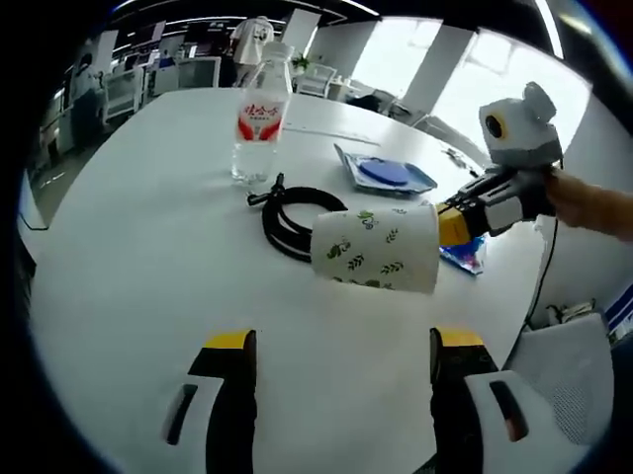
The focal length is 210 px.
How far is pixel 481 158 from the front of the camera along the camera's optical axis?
1841 mm

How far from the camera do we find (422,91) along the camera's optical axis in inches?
88.15

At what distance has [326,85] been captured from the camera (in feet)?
8.281

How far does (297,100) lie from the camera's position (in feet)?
2.252

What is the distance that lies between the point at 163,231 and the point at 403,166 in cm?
45.8

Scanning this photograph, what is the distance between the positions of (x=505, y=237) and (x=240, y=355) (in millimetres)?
703

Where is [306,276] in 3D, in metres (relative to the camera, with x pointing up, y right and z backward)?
(-0.030, -0.027, -0.184)

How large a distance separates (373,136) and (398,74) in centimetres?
328.9

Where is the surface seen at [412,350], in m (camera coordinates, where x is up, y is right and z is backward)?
(-0.099, 0.071, -0.167)

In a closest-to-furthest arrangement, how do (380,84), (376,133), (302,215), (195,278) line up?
(195,278) < (302,215) < (376,133) < (380,84)

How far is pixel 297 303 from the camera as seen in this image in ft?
0.537

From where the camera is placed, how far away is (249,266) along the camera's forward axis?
0.558ft

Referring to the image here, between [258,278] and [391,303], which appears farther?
[391,303]

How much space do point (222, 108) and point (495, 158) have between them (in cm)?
61.6

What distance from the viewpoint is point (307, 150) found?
0.359m

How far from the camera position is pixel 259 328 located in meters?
0.139

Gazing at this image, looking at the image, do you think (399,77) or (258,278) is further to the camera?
(399,77)

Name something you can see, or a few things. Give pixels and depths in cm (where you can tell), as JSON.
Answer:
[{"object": "table", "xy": [119, 247]}, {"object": "paper cup", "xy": [377, 250], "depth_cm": 13.0}, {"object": "round blue lid", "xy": [381, 170], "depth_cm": 37.4}, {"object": "black cable", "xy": [297, 212]}, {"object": "flat tray", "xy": [423, 182], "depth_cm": 40.5}, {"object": "water bottle", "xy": [254, 126]}]
